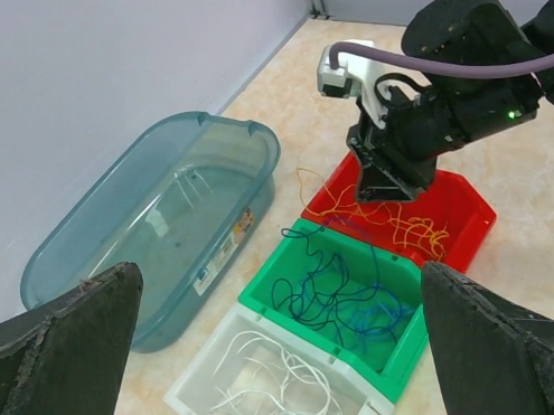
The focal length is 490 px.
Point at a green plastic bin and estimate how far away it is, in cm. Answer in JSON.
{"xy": [292, 266], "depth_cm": 54.3}
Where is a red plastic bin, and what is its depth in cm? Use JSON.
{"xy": [450, 203], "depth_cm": 55.2}
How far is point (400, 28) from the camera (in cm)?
86.6
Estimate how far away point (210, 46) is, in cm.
84.1
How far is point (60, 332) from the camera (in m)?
0.10
